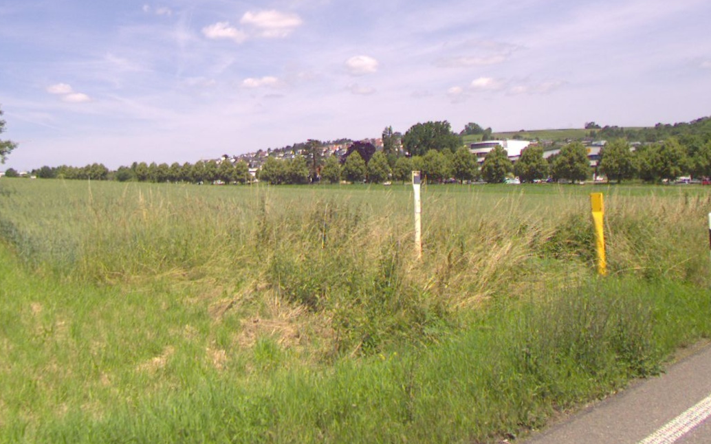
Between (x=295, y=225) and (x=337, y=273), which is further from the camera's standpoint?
(x=295, y=225)

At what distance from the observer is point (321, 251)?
902 cm

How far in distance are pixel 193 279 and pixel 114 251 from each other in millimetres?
1149

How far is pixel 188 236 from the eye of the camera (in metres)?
8.99

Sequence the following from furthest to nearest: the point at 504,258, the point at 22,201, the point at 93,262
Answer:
the point at 22,201, the point at 93,262, the point at 504,258

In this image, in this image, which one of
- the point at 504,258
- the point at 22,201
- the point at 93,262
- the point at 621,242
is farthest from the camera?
the point at 22,201

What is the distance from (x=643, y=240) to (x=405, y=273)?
16.2 ft

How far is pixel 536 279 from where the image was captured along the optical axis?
8099mm

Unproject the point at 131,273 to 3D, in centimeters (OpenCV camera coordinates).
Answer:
(-299, 68, 884)

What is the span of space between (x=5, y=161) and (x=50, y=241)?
12.7 metres

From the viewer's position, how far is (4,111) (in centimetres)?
2147

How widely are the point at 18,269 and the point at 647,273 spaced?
29.3ft

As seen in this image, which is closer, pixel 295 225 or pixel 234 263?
pixel 234 263

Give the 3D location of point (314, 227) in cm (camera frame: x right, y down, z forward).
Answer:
(-61, 7, 994)

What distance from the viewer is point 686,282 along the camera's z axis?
8.65m

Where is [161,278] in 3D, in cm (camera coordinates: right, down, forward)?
(-253, 72, 872)

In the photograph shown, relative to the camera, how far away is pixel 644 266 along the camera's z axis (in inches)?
384

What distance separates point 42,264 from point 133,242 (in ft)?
5.26

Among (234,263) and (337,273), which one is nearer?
(337,273)

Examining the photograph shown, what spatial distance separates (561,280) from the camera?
328 inches

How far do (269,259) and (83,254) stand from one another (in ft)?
8.70

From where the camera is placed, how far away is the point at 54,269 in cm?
918

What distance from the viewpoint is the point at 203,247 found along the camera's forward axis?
357 inches
